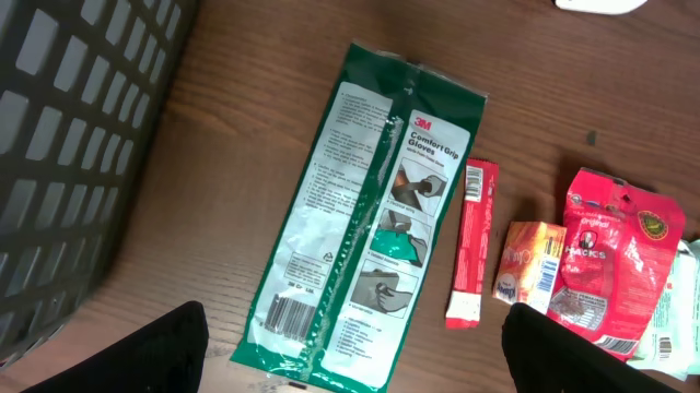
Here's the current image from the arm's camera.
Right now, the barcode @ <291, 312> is 22 centimeters from the gripper tips.
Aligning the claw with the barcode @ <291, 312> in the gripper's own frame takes 5 centimeters to the left and 15 centimeters down.
